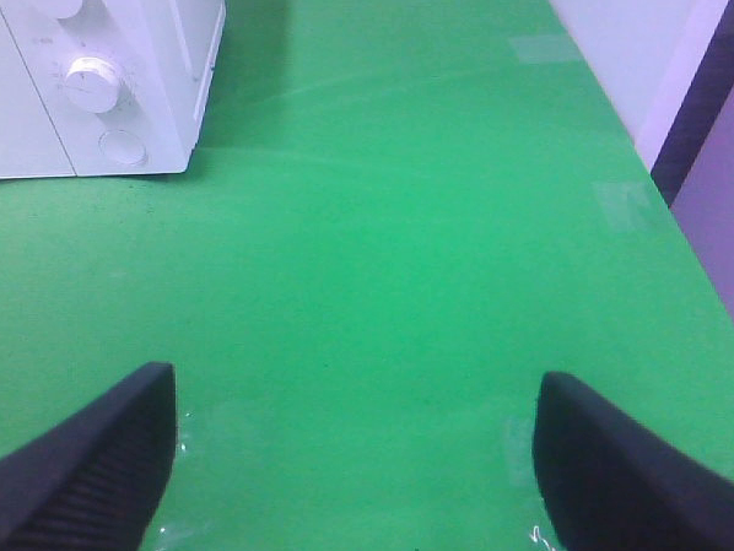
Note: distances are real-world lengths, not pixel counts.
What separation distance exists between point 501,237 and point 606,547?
1.321ft

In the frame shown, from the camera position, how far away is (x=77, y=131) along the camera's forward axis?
475 millimetres

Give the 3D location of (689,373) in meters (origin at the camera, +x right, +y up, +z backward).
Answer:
(0.210, -0.064, -0.409)

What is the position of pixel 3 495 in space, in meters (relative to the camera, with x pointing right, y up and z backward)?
(-0.042, -0.025, -0.072)

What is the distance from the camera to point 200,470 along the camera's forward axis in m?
0.371

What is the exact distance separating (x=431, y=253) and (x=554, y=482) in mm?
365

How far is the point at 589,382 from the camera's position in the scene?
406 millimetres

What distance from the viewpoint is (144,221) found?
49.7 centimetres

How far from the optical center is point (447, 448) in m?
0.378

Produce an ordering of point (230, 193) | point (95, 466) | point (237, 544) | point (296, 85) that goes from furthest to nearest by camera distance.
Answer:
point (296, 85)
point (230, 193)
point (237, 544)
point (95, 466)

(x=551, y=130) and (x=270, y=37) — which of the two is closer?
(x=551, y=130)

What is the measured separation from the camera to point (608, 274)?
0.462 metres

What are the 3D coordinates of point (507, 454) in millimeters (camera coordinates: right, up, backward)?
(84, -107, -376)

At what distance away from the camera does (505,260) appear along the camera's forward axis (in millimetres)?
471

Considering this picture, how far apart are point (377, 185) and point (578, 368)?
0.221m

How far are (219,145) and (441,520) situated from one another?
0.374 m

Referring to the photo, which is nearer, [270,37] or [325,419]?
[325,419]

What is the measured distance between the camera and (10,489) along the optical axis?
0.239ft

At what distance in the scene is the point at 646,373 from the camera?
409 mm

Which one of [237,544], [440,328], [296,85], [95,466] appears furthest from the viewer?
[296,85]

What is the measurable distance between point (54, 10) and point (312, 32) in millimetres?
347

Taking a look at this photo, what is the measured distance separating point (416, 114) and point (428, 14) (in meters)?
0.195

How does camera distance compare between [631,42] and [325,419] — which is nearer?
[325,419]
